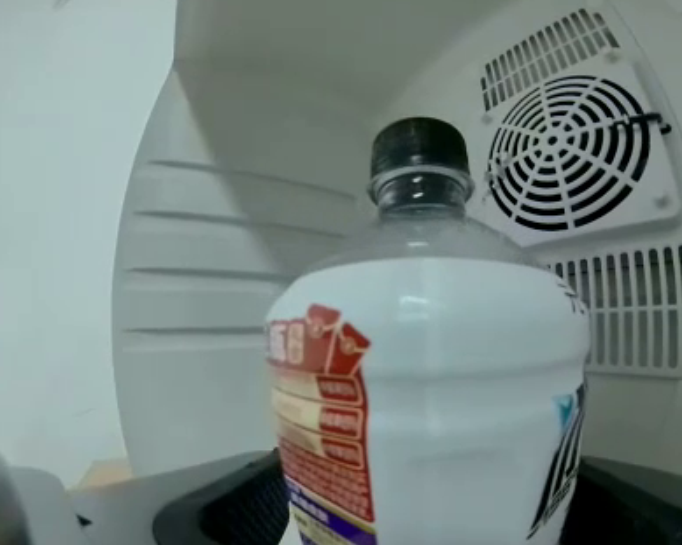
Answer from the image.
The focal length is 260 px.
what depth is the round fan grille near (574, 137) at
3.2 inches or so.

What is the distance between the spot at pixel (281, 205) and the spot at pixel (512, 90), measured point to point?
Just about 7.1 inches.

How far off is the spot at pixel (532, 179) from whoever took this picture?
Its depth is about 4.0 inches.

